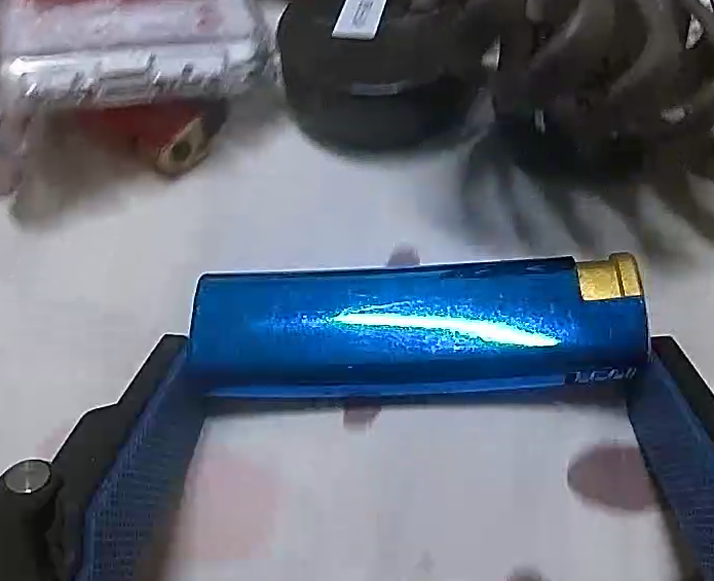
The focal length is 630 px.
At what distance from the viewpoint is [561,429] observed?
0.331 feet

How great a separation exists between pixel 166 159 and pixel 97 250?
0.026 metres

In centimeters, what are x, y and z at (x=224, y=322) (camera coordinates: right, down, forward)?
(-2.3, 0.6, 11.1)

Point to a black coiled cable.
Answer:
(631, 30)

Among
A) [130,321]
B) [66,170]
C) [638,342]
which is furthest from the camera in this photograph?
[66,170]

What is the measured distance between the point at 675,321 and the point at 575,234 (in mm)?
26

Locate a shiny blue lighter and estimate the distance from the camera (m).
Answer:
(415, 328), 0.106 m

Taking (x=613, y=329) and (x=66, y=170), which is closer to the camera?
(x=613, y=329)

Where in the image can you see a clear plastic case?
(122, 40)

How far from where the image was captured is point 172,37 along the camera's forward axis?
0.128 metres

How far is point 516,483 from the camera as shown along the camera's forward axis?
9.7 cm

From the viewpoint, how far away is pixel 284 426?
0.107 meters

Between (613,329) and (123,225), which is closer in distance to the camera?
(613,329)

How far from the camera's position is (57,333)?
120 mm

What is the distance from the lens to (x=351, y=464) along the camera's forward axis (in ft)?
0.335

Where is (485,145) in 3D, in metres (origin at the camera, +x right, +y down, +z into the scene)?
(0.028, -0.031, 0.133)

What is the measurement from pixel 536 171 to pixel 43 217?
4.45 inches

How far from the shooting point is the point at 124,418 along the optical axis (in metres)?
0.094

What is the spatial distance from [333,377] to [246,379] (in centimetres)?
1.5

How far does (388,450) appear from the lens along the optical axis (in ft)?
0.337
